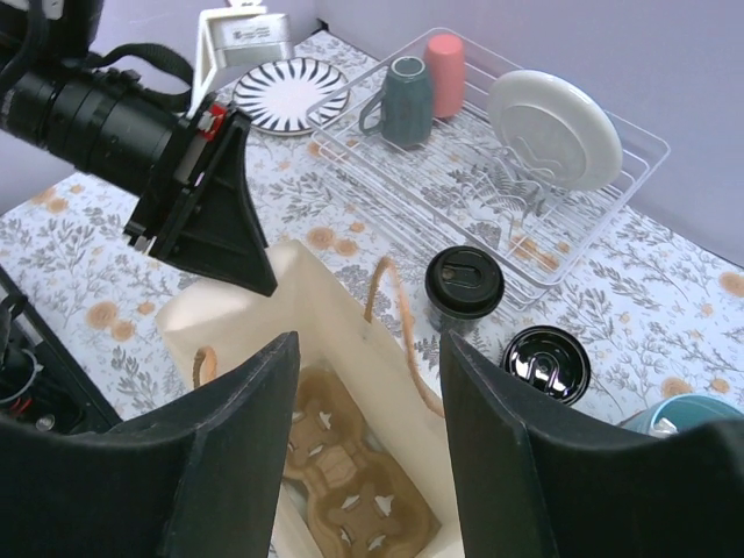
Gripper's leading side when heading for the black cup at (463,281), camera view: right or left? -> right
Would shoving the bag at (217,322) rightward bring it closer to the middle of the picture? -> yes
